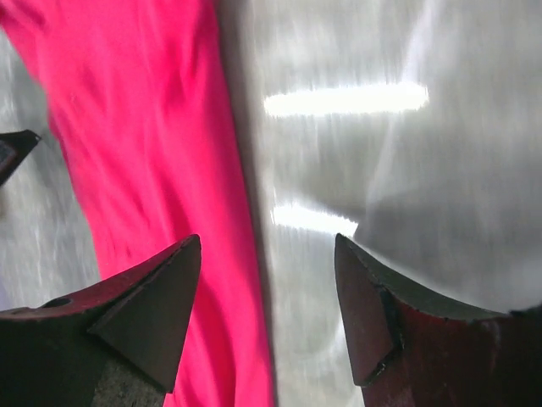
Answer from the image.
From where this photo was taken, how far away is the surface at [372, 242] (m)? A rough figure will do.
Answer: 0.15 meters
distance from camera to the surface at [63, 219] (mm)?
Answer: 358 millimeters
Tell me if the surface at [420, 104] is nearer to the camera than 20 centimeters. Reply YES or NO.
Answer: YES
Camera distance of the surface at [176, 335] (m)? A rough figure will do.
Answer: 0.11 meters
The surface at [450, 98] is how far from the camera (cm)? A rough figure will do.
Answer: 12 centimeters
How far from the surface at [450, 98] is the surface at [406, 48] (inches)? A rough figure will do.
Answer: 1 inch
